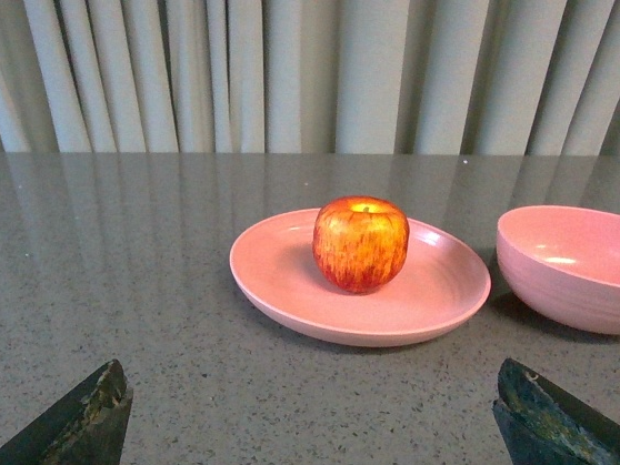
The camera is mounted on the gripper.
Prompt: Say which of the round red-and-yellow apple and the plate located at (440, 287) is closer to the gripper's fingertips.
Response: round red-and-yellow apple

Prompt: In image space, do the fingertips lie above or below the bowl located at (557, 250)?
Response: below

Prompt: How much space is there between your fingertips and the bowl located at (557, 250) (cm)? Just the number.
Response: 35.2

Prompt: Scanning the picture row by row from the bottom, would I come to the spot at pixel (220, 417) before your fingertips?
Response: yes

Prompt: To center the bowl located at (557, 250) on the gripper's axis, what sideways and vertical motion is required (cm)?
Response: right by 23.3 and down by 9.6

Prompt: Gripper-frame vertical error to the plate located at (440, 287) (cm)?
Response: down by 10.6

